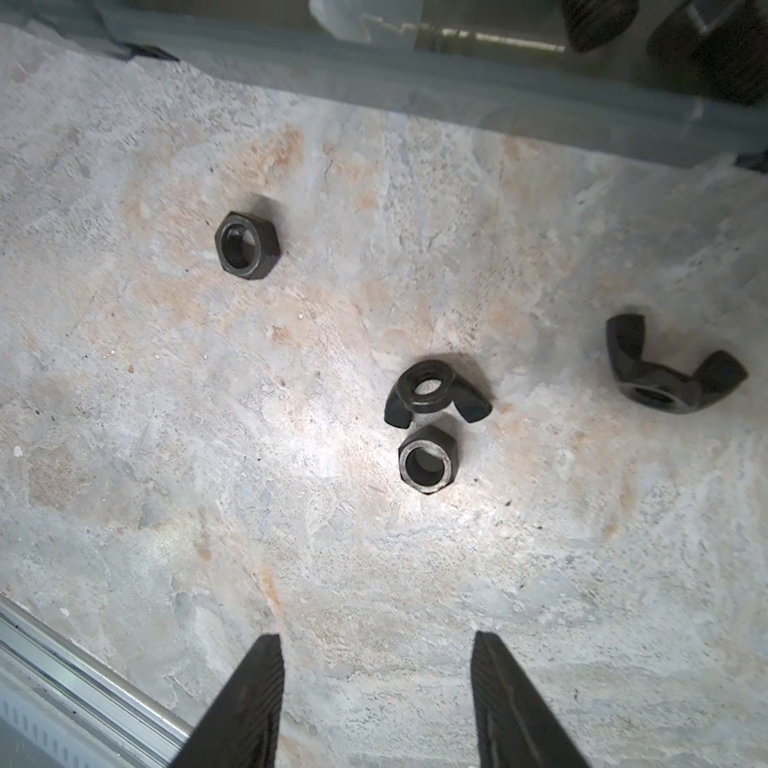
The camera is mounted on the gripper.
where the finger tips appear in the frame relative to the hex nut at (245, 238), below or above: below
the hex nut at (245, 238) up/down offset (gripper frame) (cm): 6.9 up
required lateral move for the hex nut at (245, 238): left
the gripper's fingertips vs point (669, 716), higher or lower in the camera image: higher
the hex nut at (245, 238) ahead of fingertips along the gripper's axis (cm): 11.6
